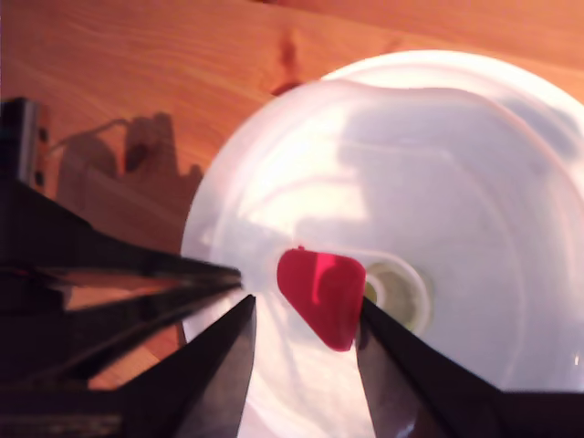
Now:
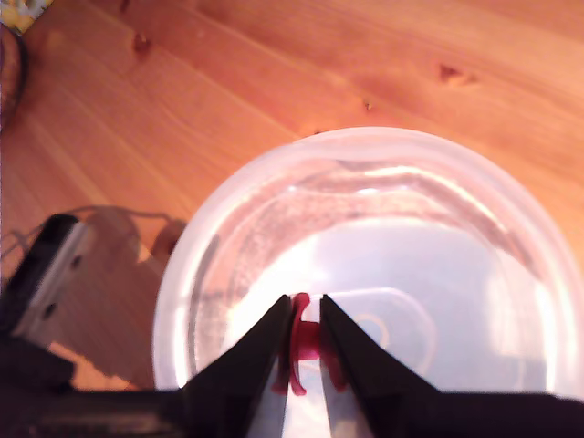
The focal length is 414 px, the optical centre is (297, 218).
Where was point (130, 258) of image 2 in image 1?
[94, 190]
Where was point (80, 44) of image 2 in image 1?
out of view
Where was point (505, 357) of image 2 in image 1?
[476, 143]
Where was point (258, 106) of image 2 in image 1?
out of view
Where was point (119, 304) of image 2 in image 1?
hidden
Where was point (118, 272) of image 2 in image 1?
[88, 208]
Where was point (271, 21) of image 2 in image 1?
out of view
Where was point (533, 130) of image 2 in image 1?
out of view
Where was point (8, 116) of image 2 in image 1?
out of view
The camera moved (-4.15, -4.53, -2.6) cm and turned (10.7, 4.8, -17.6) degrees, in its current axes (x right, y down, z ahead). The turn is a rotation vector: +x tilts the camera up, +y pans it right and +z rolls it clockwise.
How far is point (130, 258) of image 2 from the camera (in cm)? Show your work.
In image 1: (94, 190)
Lens distortion: small
Without the rotation = (94, 190) rotated by (-10.7, -4.8, 17.6) degrees = (59, 199)
Disparity in x = 59 - 130 = -71 px
Pixels from centre = 59 - 297 = -238 px
Depth = (focal length * move right - pixels from centre * move ahead) / disparity = (414 * (-4.15) - (-238) * (-2.6)) / (-71) = (-1718.1 - 618.8) / (-71) = -2336.9 / (-71) = 32.9 cm
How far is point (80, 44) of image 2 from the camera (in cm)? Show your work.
In image 1: out of view, so can't triangulate
Depth ~ 45.3 cm
